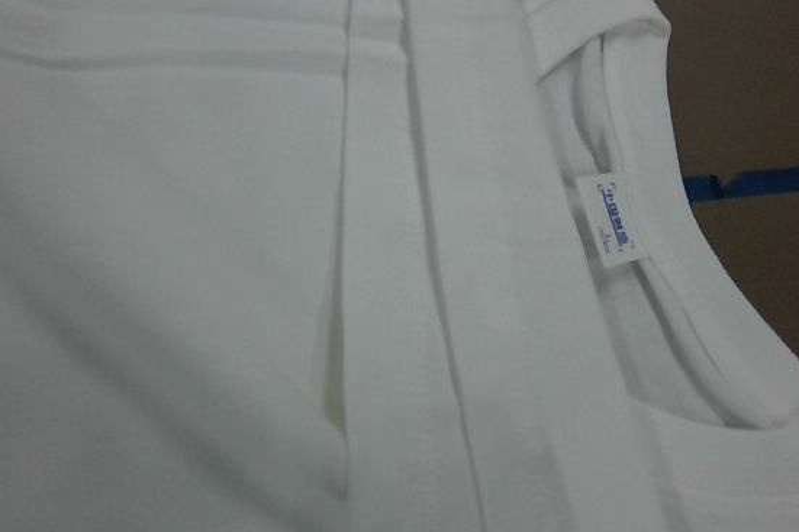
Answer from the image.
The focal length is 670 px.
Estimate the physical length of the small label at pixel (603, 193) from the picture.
Estimated 3.1 cm.

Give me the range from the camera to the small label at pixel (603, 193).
Close to 22.8 cm.

